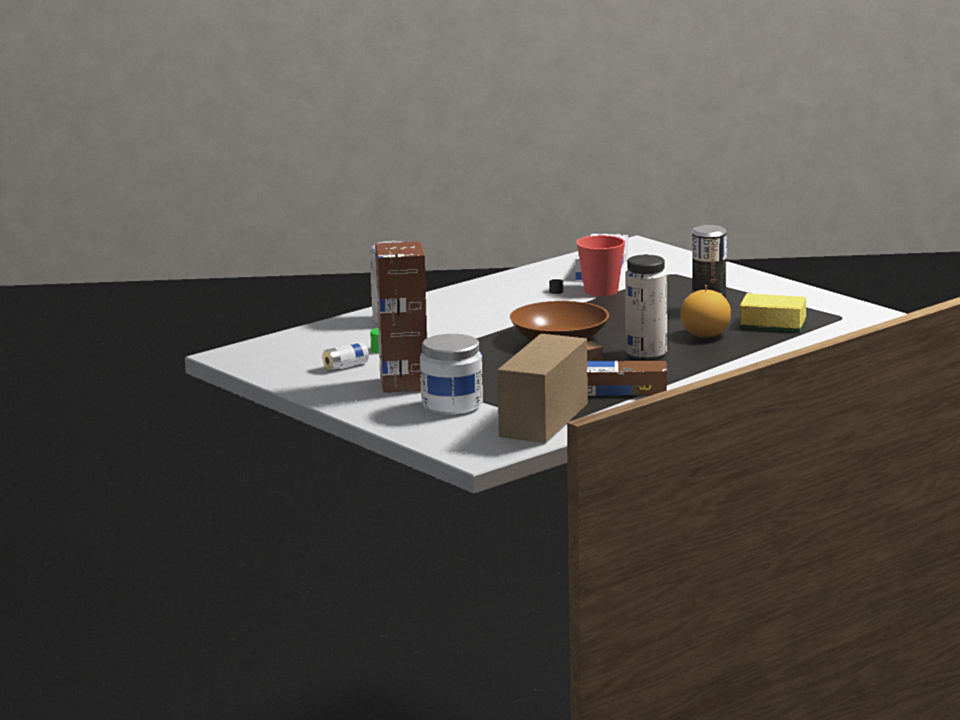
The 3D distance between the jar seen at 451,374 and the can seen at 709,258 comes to 57 centimeters.
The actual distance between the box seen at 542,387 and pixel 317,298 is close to 388 centimeters.
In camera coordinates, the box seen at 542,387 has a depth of 368 centimeters.
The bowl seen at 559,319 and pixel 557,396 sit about 46 centimeters from each other.
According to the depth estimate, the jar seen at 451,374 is 379 centimeters from the camera.
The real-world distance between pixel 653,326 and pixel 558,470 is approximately 225 centimeters.
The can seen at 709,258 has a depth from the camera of 417 centimeters.
